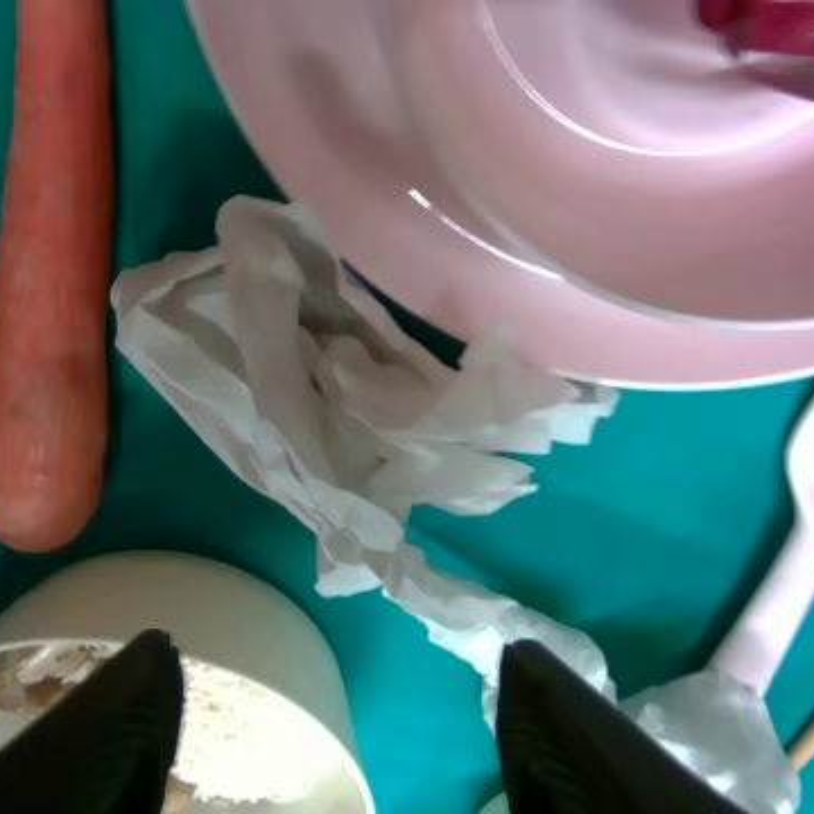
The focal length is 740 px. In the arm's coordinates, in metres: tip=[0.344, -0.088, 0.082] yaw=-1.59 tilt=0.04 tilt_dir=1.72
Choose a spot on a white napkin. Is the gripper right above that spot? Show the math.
White napkin: at (290, 419)
Going straight down, the gripper lands at: (346, 482)
Offset right in the picture ≈ -0.011 m
Offset up in the picture ≈ 0.011 m
Picture right, in the arm's axes = (cos(yaw), sin(yaw)) = (cos(-1.59), sin(-1.59)) = (-0.019, -1.000)
Picture up, in the arm's axes = (-sin(yaw), cos(yaw)) = (1.000, -0.019)
Move = offset right × picture right + offset up × picture up = -0.011 × (-0.019, -1.000) + 0.011 × (1.000, -0.019) = (0.011, 0.011) m
Goal = tip + move = (0.344, -0.088) + (0.011, 0.011) = (0.355, -0.077) m
Length of the move = √(0.011² + 0.011²) = 0.016 m
Lined up (within 0.02 m)? 0.016 < 0.02, so yes
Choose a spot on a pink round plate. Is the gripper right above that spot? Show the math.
Pink round plate: at (297, 55)
Going straight down, the gripper lands at: (346, 482)
Offset right in the picture ≈ -0.011 m
Offset up in the picture ≈ 0.071 m
Picture right, in the arm's axes = (cos(yaw), sin(yaw)) = (cos(-1.59), sin(-1.59)) = (-0.019, -1.000)
Picture up, in the arm's axes = (-sin(yaw), cos(yaw)) = (1.000, -0.019)
Move = offset right × picture right + offset up × picture up = -0.011 × (-0.019, -1.000) + 0.071 × (1.000, -0.019) = (0.071, 0.010) m
Goal = tip + move = (0.344, -0.088) + (0.071, 0.010) = (0.415, -0.078) m
Length of the move = √(0.071² + 0.010²) = 0.072 m
Lined up (within 0.02 m)? 0.072 ≥ 0.02, so no
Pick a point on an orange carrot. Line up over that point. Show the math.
Orange carrot: at (39, 392)
Going straight down, the gripper lands at: (346, 482)
Offset right in the picture ≈ -0.063 m
Offset up in the picture ≈ 0.009 m
Picture right, in the arm's axes = (cos(yaw), sin(yaw)) = (cos(-1.59), sin(-1.59)) = (-0.019, -1.000)
Picture up, in the arm's axes = (-sin(yaw), cos(yaw)) = (1.000, -0.019)
Move = offset right × picture right + offset up × picture up = -0.063 × (-0.019, -1.000) + 0.009 × (1.000, -0.019) = (0.010, 0.063) m
Goal = tip + move = (0.344, -0.088) + (0.010, 0.063) = (0.354, -0.025) m
Length of the move = √(0.010² + 0.063²) = 0.064 m
Already lined up (within 0.02 m)? 0.064 ≥ 0.02, so no
